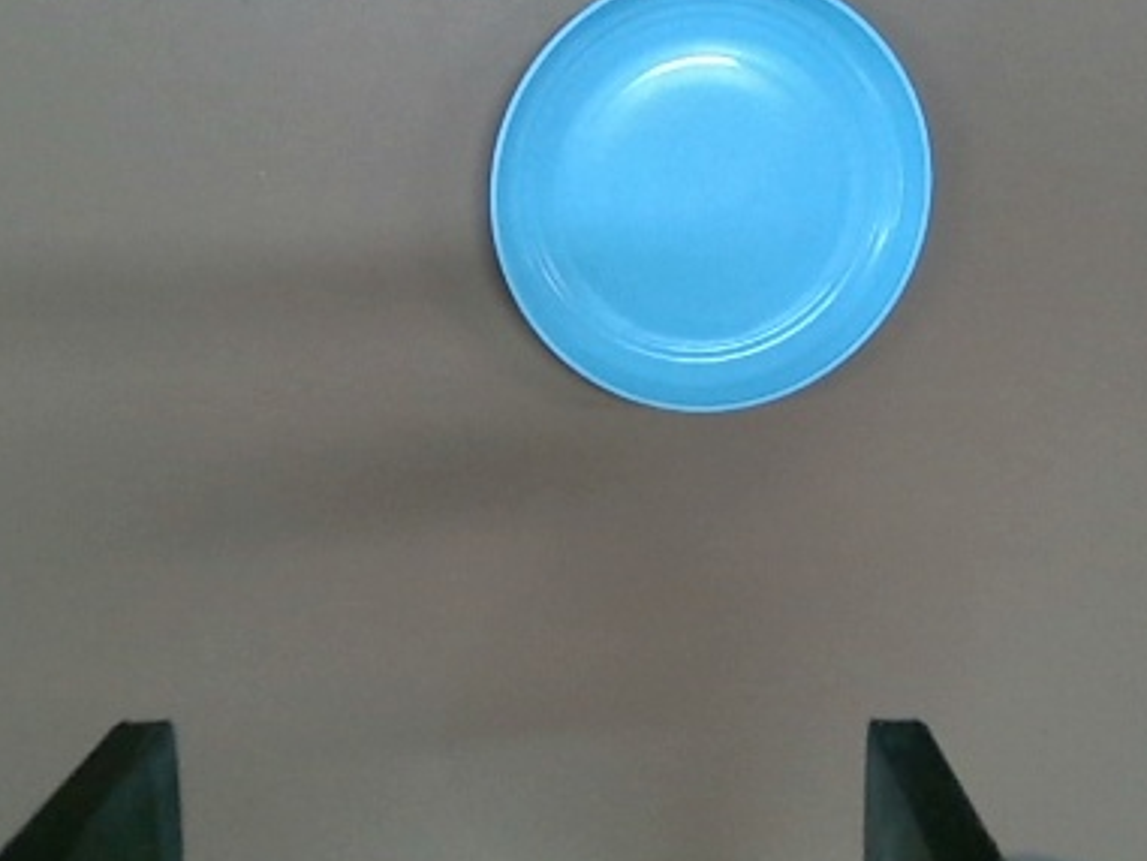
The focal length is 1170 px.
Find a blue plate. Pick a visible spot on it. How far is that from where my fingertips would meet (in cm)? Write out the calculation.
Where the fingertips would meet: at (526, 746), depth ≈ 16.4 cm
Blue plate: at (714, 149), depth ≈ 52.7 cm
Forward = object depth − fingertip depth = 52.7 − 16.4 = 36.3 cm
Right of the fingertips ≈ 6.2 cm
Down from the fingertips ≈ -13.3 cm
Distance = √(forward² + right² + down²) = √(36.3² + 6.2² + (-13.3)²) = 39.2 cm
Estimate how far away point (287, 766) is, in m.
0.576
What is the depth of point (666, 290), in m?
0.539
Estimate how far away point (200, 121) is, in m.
0.496
